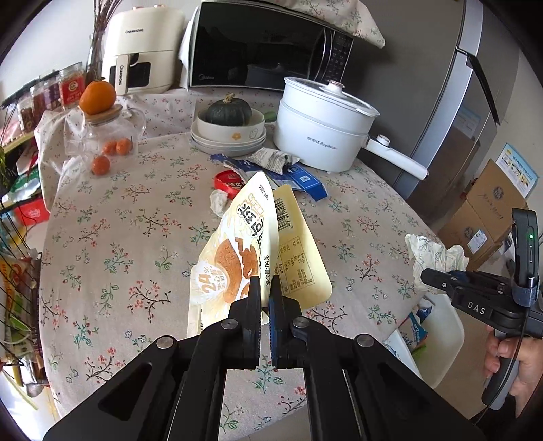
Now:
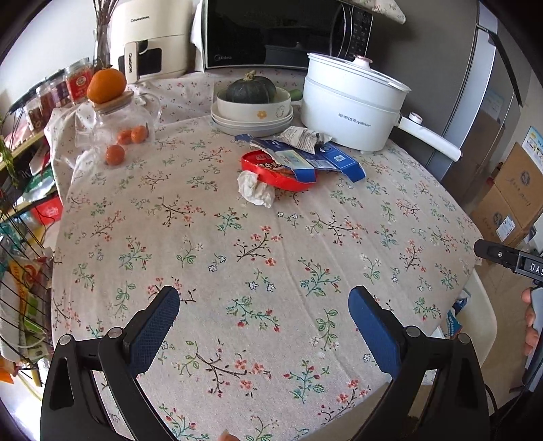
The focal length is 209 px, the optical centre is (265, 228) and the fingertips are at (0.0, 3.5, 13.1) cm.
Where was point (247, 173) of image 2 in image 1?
[219, 192]
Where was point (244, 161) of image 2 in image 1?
[216, 180]
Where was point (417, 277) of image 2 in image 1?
[373, 286]
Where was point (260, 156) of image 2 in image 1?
[232, 175]
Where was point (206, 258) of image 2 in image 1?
[181, 265]
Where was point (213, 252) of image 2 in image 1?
[187, 260]
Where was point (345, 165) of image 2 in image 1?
[309, 185]
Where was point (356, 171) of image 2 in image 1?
[319, 191]
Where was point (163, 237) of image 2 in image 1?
[143, 245]
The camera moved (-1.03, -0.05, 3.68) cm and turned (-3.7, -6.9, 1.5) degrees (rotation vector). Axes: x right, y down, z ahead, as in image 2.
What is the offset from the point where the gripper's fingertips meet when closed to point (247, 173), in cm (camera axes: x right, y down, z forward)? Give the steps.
Same point in image 1: (219, 192)
Lens distortion: small
Corrected for the turn = (219, 192) rotated by (3.7, 6.9, -1.5) degrees = (243, 180)
Parallax in y = 180 - 173 = 7 px, too small to triangulate
Depth: about 25.4 cm
Right of the camera: about -2.2 cm
Down from the camera: about -6.9 cm
Offset = (right, down, depth) - fingertips = (-2.2, -6.9, 25.4) - (0.0, 3.5, 13.1) = (-2.2, -10.4, 12.3) cm
Between the fingers? no
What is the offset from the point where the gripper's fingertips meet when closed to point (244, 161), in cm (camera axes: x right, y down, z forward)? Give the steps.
Same point in image 1: (216, 180)
Lens distortion: small
Corrected for the turn = (216, 180) rotated by (3.7, 6.9, -1.5) degrees = (240, 168)
Parallax in y = 168 - 161 = 7 px, too small to triangulate
Depth: about 27.9 cm
Right of the camera: about -3.0 cm
Down from the camera: about -9.3 cm
Offset = (right, down, depth) - fingertips = (-3.0, -9.3, 27.9) - (0.0, 3.5, 13.1) = (-3.0, -12.8, 14.8) cm
Between the fingers? no
